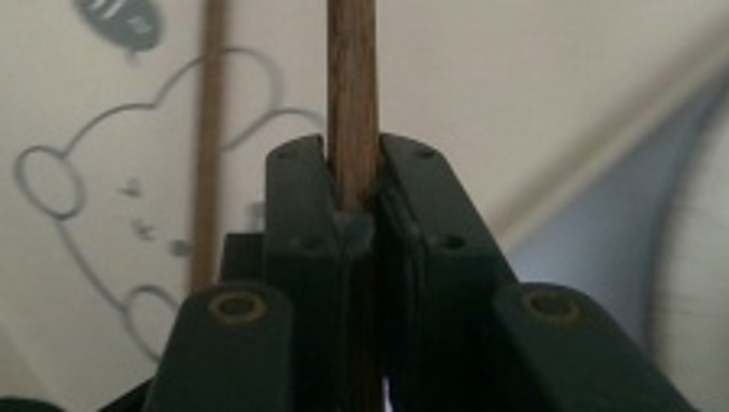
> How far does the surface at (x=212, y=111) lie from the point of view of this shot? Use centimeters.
18.1 centimeters
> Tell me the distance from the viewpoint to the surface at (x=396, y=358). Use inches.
3.4 inches
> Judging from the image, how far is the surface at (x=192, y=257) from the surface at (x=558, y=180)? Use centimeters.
9.4 centimeters
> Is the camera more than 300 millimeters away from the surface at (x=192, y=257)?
no
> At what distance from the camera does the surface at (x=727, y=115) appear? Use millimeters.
159 millimeters
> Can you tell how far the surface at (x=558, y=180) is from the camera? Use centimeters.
18.2 centimeters
